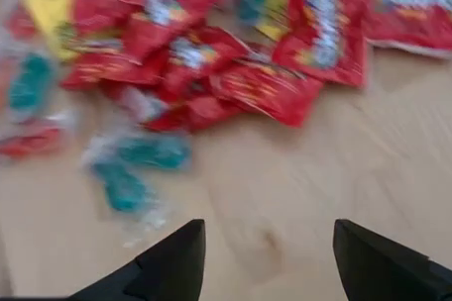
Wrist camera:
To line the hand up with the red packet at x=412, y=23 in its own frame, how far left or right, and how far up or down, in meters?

Right 0.111 meters; up 0.078 meters.

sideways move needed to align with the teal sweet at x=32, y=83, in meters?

Left 0.166 meters.

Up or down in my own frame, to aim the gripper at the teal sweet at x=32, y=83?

Up.

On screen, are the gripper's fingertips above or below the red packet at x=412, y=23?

Below.

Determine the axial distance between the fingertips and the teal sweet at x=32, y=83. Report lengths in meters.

0.149 meters.

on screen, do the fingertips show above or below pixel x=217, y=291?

Above.

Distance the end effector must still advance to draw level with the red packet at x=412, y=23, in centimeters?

15.3 centimeters.

